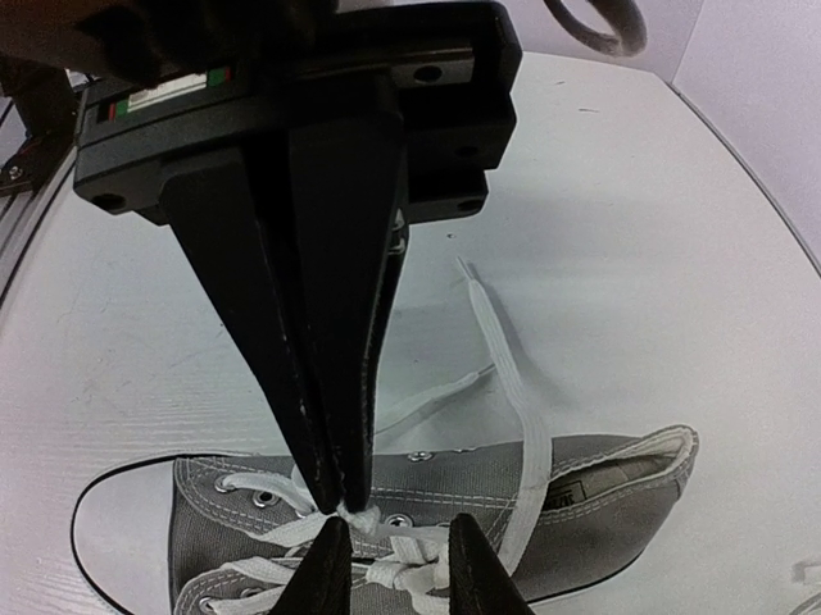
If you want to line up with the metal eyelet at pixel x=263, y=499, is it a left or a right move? left
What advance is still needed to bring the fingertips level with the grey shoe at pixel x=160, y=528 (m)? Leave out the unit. 0.02
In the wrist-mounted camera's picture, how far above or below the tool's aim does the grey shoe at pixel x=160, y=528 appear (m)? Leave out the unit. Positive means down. 0.04
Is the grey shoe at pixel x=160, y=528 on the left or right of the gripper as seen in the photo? left
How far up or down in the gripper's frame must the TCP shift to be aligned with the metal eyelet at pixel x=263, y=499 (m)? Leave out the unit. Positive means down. 0.04
